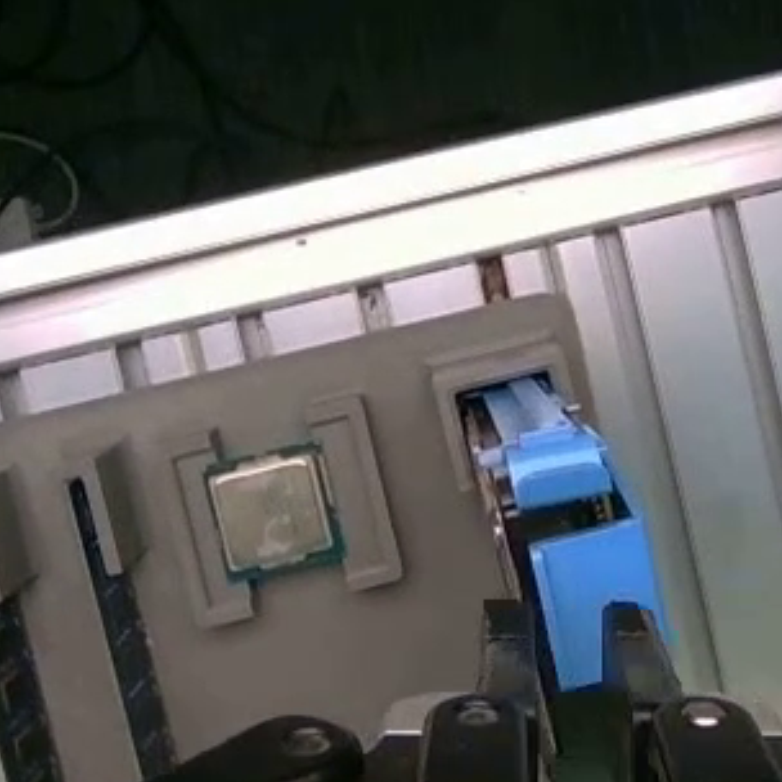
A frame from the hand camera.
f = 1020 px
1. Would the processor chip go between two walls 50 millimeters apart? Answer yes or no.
Yes
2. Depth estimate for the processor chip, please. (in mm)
312 millimeters
